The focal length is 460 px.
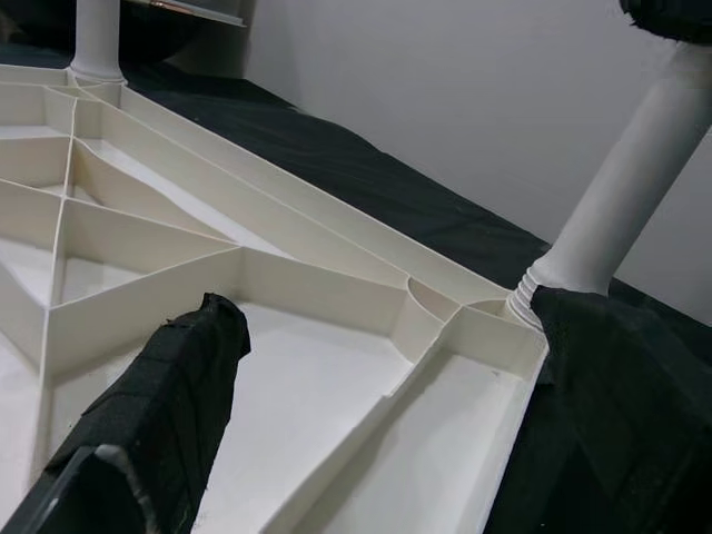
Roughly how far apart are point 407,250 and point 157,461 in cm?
27.1

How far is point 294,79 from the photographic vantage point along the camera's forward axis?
79.5 cm

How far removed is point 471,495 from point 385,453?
0.036 metres

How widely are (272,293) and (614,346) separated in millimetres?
203

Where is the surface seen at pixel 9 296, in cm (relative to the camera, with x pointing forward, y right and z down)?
(18.6, -14.5, 1.3)

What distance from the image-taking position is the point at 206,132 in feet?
1.326

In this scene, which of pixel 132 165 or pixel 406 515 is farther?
pixel 132 165

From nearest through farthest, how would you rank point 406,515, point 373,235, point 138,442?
point 138,442 → point 406,515 → point 373,235

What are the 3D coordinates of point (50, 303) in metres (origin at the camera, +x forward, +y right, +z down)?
(0.190, -0.131, 0.016)

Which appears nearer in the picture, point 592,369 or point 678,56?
point 592,369

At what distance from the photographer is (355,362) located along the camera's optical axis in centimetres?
23.7

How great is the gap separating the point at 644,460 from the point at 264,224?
0.288m

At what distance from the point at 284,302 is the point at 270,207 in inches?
3.88

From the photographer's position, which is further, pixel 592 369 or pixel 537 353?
pixel 537 353

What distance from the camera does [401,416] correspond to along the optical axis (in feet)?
0.666

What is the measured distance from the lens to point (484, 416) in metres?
0.222

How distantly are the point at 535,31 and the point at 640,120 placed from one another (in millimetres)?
364

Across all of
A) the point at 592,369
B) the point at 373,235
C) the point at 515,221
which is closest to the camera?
the point at 592,369

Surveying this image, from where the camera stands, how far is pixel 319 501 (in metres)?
0.157

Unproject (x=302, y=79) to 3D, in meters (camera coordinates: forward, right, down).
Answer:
(0.788, -0.100, -0.326)

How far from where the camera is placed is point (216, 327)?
0.086m

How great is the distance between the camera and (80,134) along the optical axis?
0.381 m

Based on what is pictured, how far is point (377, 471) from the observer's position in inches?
6.88
